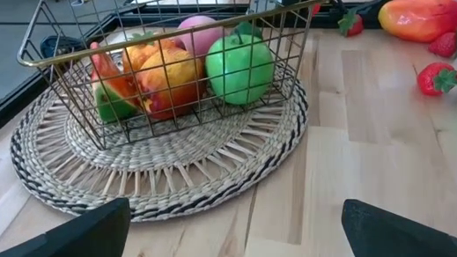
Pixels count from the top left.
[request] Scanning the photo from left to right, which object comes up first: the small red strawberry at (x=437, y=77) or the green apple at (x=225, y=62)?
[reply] The green apple.
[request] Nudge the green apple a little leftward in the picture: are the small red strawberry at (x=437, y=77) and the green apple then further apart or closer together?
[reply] Further apart.
